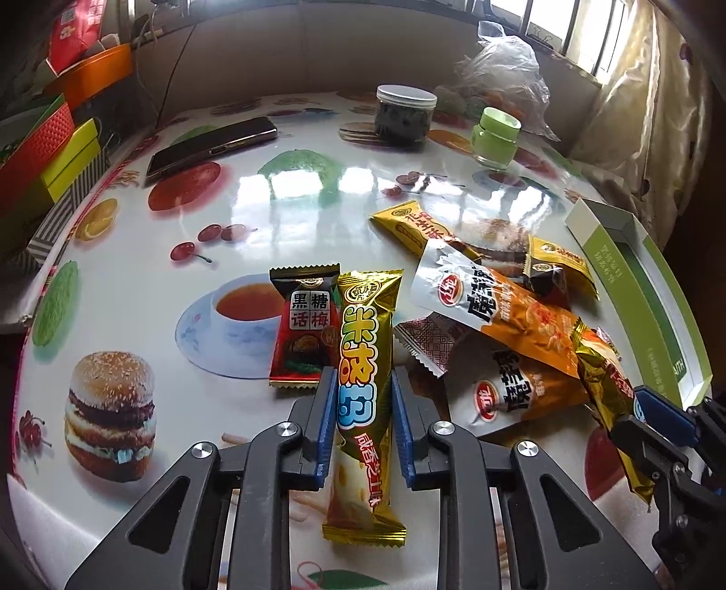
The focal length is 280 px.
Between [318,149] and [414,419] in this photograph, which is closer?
[414,419]

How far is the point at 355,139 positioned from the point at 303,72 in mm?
282

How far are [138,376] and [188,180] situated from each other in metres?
0.199

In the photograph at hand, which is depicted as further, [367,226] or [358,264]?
[367,226]

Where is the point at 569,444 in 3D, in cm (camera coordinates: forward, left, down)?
(11.8, -12.6, 8.4)

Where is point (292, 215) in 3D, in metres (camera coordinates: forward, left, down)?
(0.196, 0.051, -0.067)

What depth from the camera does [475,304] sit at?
134mm

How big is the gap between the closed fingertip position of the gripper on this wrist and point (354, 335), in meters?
0.025

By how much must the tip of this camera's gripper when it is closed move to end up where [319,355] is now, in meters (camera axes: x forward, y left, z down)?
(0.000, 0.019, -0.011)

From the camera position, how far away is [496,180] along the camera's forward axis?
0.258m

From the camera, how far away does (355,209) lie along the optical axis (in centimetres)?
20.4

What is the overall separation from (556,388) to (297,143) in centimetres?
31.9

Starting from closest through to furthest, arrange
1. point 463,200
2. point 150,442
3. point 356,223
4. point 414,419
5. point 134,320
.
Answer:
point 414,419 → point 150,442 → point 134,320 → point 356,223 → point 463,200

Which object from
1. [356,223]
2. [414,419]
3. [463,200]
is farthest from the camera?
[463,200]

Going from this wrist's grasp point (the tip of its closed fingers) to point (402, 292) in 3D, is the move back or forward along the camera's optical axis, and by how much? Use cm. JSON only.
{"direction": "forward", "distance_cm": 3.5}

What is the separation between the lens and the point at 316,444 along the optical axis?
0.243 ft

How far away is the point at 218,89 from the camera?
353 mm

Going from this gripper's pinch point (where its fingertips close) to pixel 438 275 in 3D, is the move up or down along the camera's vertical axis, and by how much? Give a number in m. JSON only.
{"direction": "up", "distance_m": 0.050}

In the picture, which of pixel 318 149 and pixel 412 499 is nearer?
pixel 412 499

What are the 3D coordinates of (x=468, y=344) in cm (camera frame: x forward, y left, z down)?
(14.2, -5.8, 2.1)

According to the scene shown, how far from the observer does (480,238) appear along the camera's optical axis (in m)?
0.200

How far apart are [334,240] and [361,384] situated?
0.358 feet

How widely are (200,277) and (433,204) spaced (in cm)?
18.7

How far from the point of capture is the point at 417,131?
27.4 cm

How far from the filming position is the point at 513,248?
199 millimetres

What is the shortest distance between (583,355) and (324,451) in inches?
6.26

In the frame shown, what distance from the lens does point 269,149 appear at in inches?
10.06
